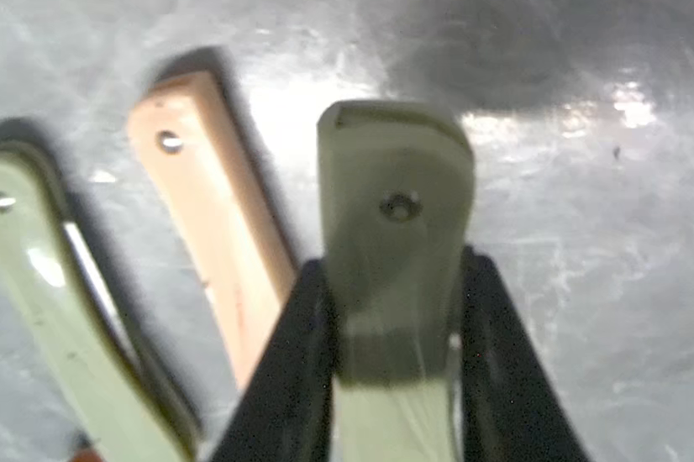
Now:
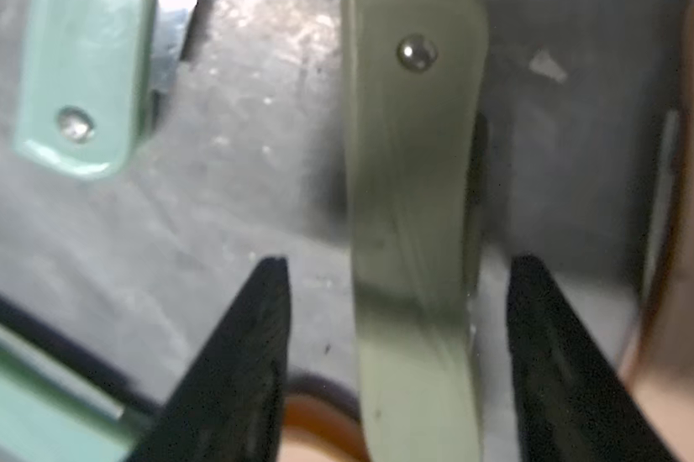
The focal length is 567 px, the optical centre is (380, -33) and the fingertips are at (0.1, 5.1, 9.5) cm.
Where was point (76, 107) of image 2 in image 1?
out of view
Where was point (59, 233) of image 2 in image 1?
out of view
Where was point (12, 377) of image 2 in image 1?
out of view
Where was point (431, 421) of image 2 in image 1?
[128, 431]
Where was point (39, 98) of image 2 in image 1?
out of view
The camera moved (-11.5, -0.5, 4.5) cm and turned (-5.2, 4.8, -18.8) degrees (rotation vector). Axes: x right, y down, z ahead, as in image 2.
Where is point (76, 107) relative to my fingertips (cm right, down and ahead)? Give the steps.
Same point in image 1: out of view, so can't triangulate
Depth by eye ≈ 9.3 cm
Right of the camera ≈ -5.0 cm
Down from the camera ≈ 2.1 cm
From the fingertips = (right, down, depth) - fingertips = (-5.0, 2.1, 9.3) - (0.1, 5.1, 9.5) = (-5.1, -3.0, -0.2) cm
Would closing now pinch that exact spot? no
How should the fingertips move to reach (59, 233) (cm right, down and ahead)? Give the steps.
Same point in image 1: out of view, so can't triangulate
Depth by eye ≈ 11.4 cm
Right of the camera ≈ -6.5 cm
Down from the camera ≈ 5.0 cm
From the fingertips = (right, down, depth) - fingertips = (-6.5, 5.0, 11.4) - (0.1, 5.1, 9.5) = (-6.6, -0.1, 1.9) cm
Would closing now pinch that exact spot? no
